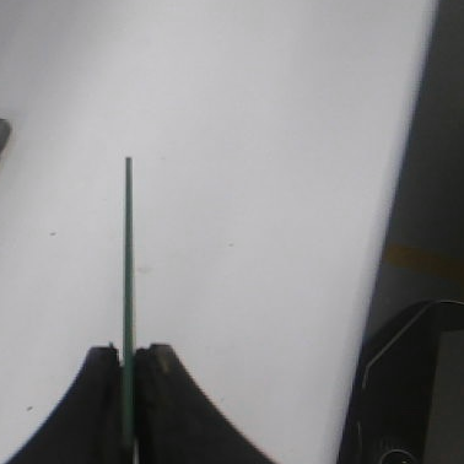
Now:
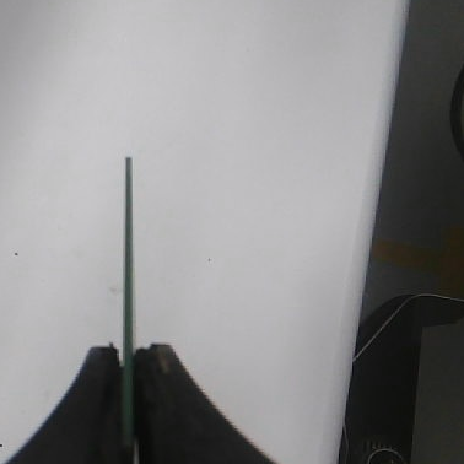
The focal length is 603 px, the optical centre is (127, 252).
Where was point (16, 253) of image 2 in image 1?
[55, 233]
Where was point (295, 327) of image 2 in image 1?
[309, 310]
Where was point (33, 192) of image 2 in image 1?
[72, 178]
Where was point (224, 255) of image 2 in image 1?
[246, 243]
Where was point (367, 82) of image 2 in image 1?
[389, 87]
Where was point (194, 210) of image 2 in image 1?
[220, 200]
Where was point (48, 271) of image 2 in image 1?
[83, 251]
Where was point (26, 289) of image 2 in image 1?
[62, 265]
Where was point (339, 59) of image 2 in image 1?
[363, 64]
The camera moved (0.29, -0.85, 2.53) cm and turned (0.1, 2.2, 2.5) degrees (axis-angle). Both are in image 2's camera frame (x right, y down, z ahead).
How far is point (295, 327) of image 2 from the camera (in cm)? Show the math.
In image 1: (309, 310)
Lens distortion: small
With the camera's turn undone = (309, 310) rotated by (-0.1, -2.2, -2.5) degrees = (286, 303)
Shift in y = 303 - 327 = -24 px
Pixels from centre = 303 - 252 = 51 px
Depth = (focal length · move down - pixels from centre · move ahead) / shift = (603 · (-0.85) - 51 · 2.53) / (-24) = (-512.55 - 129.03) / (-24) = -641.58 / (-24) = 26.7 cm
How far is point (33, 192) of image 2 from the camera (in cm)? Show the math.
In image 1: (72, 178)
Lens distortion: small
With the camera's turn undone = (72, 178) rotated by (-0.1, -2.2, -2.5) degrees = (45, 182)
Shift in x = 45 - 33 = 12 px
Pixels from centre = 45 - 127 = -82 px
Depth = (focal length · move right - pixels from centre · move ahead) / shift = (603 · 0.29 - (-82) · 2.53) / 12 = (174.87 - (-207.46)) / 12 = 382.33 / 12 = 31.9 cm
